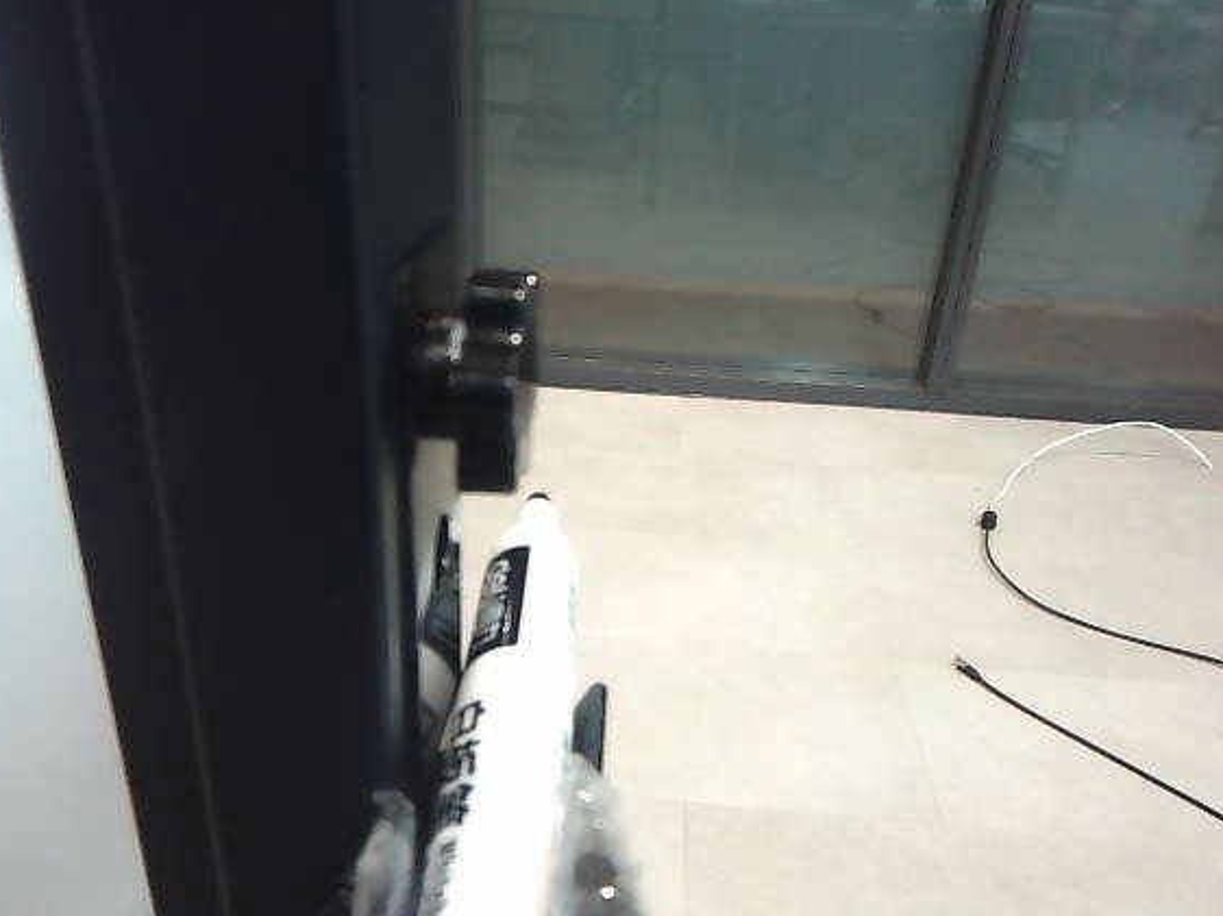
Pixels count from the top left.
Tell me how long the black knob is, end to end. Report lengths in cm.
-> 2.1 cm.
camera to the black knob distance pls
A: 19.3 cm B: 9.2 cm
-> B
